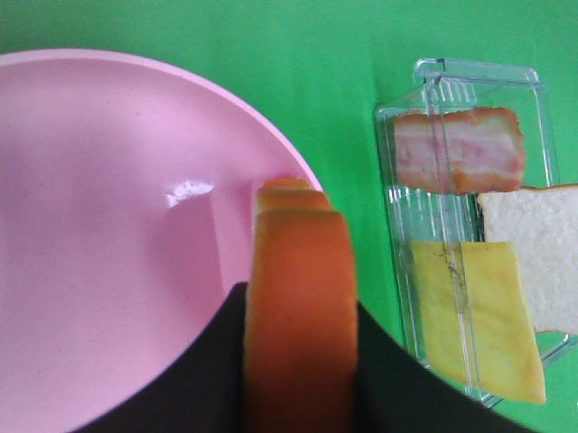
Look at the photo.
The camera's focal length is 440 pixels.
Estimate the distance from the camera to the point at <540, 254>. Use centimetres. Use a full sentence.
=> The distance between the lens and the point at <540, 254> is 31.4 cm.
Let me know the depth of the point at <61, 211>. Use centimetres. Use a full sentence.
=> The z-distance from the camera to the point at <61, 211> is 17.0 cm.
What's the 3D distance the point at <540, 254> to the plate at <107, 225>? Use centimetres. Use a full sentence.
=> A string stretched from the point at <540, 254> to the plate at <107, 225> would measure 28.4 cm.
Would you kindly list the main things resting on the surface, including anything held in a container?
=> Pink plate, clear container, white bread-like slice, yellow slice, pink-and-brown meat-like piece
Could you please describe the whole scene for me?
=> A round pink plate and a clear plastic container sit on a green surface. The container holds flat pieces that look like sliced meat, bread and cheese. An orange-brown gripper finger with a dark, blurry base reaches in from the bottom of the view, over the plate's edge.
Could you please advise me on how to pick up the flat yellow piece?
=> Grip it gently by its opposite edges and lift it clear of the container's rim.
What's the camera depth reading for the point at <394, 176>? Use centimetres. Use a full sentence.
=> The range from the camera to the point at <394, 176> is 28.0 cm.
